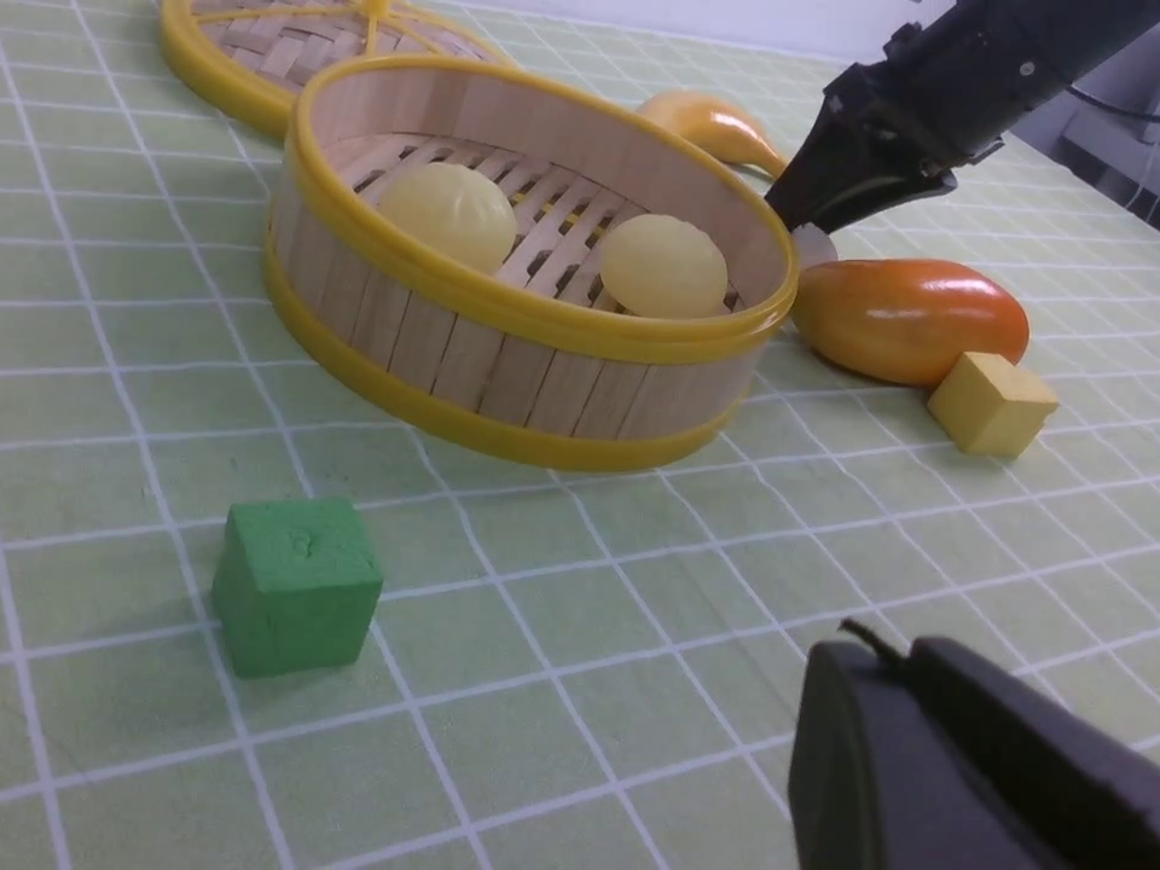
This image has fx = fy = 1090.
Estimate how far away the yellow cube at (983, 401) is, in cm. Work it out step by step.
True size ≈ 4.7 cm
Edge pixels: (948, 375), (1032, 438)
Apparent size = √((1032 - 948)² + (438 - 375)²) = 105 px
Depth = focal length × true size / apparent size = 1090 × 4.7 / 105 = 48.8 cm
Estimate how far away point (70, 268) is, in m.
0.405
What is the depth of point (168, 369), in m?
0.378
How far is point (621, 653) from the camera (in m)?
0.338
